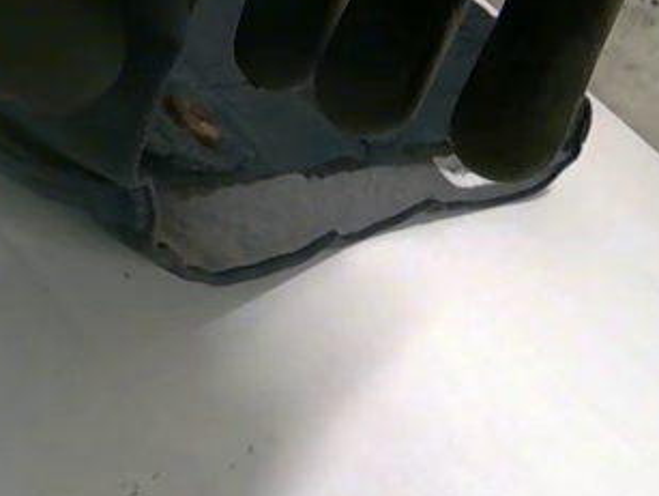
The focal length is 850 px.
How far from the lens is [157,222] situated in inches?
8.74

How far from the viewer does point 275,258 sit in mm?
247

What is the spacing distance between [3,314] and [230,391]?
0.06 m

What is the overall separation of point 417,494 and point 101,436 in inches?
3.32

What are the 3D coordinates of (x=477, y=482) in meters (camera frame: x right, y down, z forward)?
(0.038, 0.061, 0.235)

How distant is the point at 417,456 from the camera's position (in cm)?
22.6

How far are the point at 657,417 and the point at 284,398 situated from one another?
172 millimetres

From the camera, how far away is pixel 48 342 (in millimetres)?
178

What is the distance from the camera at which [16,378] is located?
167mm

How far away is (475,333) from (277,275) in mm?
77

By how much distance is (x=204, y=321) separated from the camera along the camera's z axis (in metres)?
0.21

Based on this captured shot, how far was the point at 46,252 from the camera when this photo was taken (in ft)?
0.64

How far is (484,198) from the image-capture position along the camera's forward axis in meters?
0.37

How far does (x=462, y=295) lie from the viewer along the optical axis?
29.9 centimetres

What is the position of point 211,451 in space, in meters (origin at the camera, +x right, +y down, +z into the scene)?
(-0.026, 0.043, 0.186)

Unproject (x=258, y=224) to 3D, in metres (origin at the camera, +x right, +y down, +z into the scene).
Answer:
(-0.021, -0.007, 0.252)
